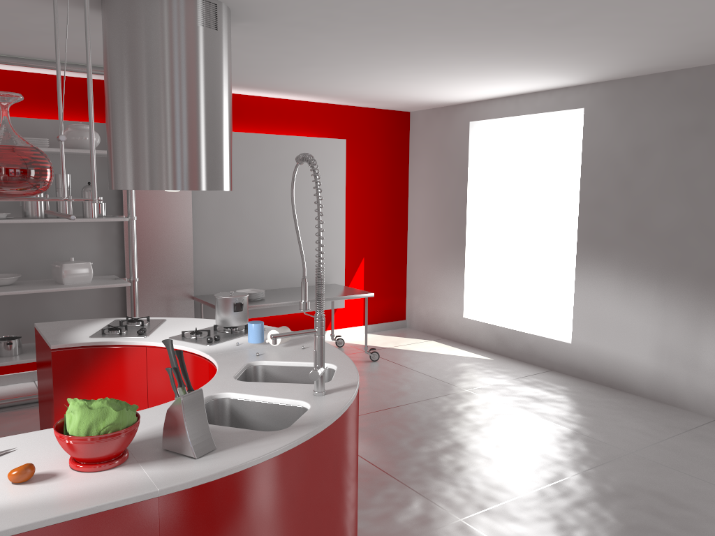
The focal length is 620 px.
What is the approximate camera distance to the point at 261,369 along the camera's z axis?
284 centimetres

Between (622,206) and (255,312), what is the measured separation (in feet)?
11.5

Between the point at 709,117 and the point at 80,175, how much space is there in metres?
4.91

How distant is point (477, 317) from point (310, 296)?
2.03 m

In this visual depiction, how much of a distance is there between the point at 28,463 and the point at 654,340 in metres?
4.67

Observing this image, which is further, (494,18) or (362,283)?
(362,283)

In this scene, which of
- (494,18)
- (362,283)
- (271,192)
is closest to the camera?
(494,18)

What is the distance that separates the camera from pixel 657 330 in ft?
16.3

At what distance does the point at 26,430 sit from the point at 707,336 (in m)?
4.95

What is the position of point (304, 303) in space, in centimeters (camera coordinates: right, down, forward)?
(-21, 14, 242)

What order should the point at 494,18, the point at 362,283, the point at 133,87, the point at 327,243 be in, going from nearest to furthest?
1. the point at 133,87
2. the point at 494,18
3. the point at 327,243
4. the point at 362,283

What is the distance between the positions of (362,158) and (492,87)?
1.89 m

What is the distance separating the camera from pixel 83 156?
511 cm

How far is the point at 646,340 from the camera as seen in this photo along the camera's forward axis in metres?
5.04

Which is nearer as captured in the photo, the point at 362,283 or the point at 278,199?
the point at 278,199

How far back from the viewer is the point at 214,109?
314 centimetres

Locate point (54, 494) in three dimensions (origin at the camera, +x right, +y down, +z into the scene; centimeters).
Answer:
(-77, 58, 158)

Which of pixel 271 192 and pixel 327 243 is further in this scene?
pixel 327 243

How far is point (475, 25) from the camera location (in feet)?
11.5

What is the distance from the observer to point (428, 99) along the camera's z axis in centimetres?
634

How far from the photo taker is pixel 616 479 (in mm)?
3618

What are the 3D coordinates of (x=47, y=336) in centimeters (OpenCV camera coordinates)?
(-163, 36, 327)

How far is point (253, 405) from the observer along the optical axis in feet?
7.75
